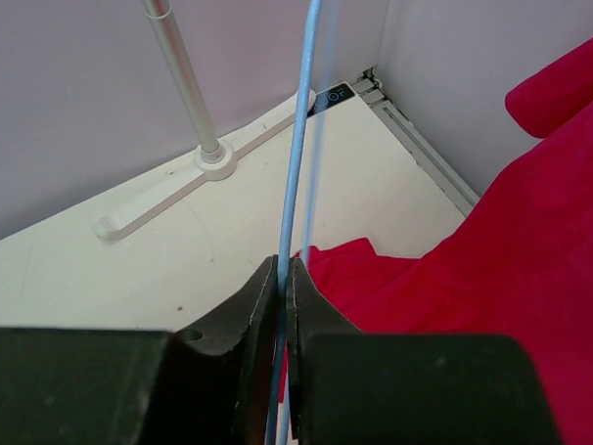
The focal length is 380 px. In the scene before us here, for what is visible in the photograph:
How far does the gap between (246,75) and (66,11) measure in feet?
0.736

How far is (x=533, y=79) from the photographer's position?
0.292 m

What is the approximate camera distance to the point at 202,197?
55.3cm

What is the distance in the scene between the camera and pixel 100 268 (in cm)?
51.0

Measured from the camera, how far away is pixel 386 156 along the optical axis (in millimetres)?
573

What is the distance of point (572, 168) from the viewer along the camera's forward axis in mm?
252

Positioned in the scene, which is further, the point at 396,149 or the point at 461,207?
the point at 396,149

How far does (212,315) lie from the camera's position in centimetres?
9.1

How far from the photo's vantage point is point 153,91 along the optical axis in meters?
0.486

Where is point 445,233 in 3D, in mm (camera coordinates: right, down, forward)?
(201, 15, 514)

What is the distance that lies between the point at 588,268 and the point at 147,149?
1.737 feet

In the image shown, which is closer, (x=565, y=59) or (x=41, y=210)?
(x=565, y=59)

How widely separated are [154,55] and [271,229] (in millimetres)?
257

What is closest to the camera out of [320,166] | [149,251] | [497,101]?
[497,101]

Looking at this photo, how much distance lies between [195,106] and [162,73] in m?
0.071

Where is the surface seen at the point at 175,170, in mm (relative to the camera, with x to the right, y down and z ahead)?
(-177, -76, 564)

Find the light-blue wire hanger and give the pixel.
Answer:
[298, 141]

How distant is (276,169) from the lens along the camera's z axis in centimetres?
56.9
